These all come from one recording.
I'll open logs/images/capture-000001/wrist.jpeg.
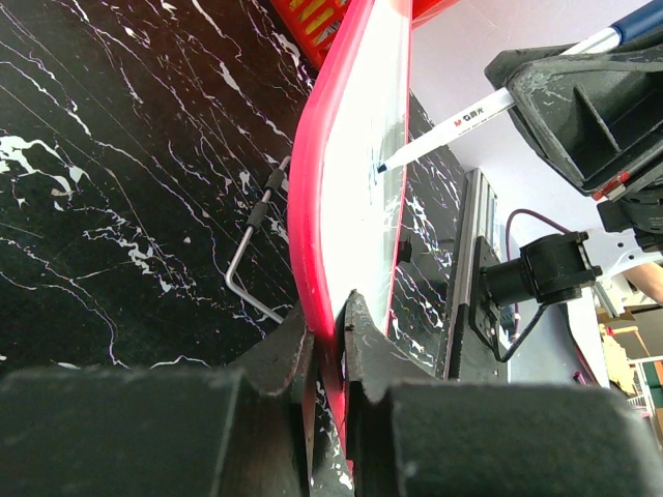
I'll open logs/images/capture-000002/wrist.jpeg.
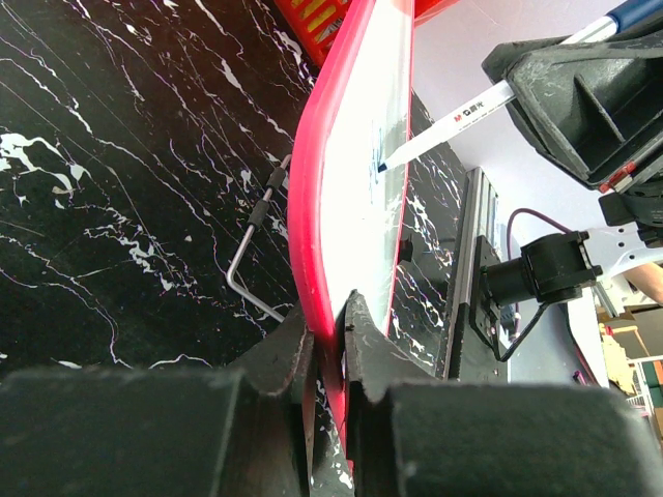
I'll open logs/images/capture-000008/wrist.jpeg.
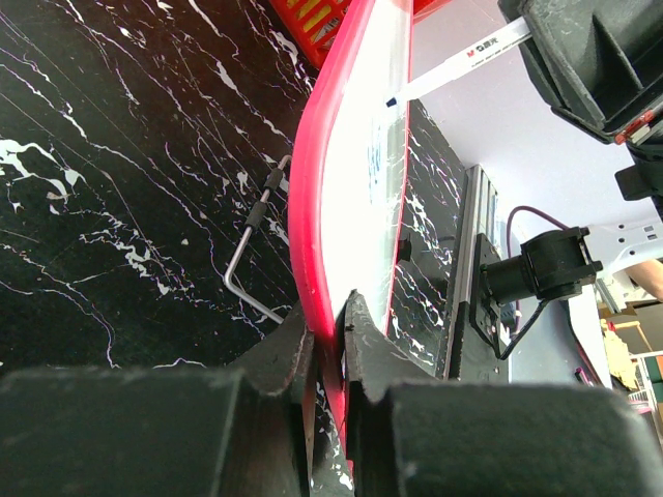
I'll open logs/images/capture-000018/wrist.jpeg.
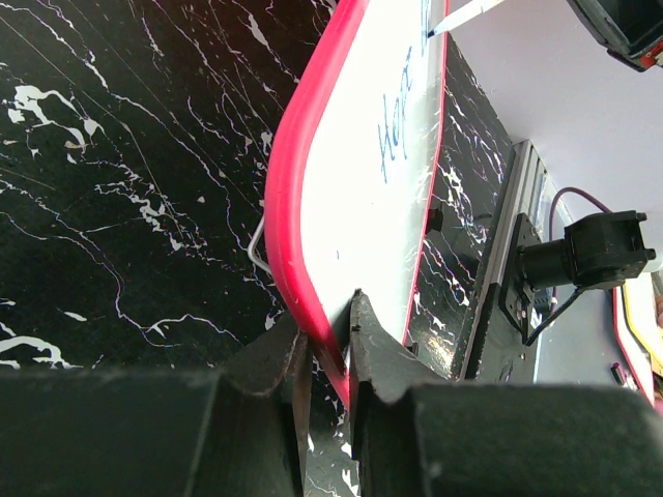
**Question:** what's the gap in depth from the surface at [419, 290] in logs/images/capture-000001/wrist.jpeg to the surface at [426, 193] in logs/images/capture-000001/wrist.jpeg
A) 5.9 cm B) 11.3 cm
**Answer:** B) 11.3 cm

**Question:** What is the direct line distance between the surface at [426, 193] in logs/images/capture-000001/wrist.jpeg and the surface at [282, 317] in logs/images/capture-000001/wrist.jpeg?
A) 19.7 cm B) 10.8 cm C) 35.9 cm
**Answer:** C) 35.9 cm

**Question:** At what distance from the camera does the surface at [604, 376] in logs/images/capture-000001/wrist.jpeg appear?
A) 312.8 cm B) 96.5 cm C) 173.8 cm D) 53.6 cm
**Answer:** B) 96.5 cm

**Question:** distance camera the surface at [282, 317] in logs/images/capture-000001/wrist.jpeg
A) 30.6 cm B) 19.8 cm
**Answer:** A) 30.6 cm

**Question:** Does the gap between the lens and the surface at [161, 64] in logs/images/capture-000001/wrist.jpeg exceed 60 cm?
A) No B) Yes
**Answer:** A) No

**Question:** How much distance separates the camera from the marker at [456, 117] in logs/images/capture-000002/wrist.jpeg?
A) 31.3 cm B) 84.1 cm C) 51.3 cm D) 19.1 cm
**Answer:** D) 19.1 cm

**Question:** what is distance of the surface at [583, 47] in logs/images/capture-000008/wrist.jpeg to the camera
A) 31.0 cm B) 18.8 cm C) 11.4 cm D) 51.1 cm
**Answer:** B) 18.8 cm

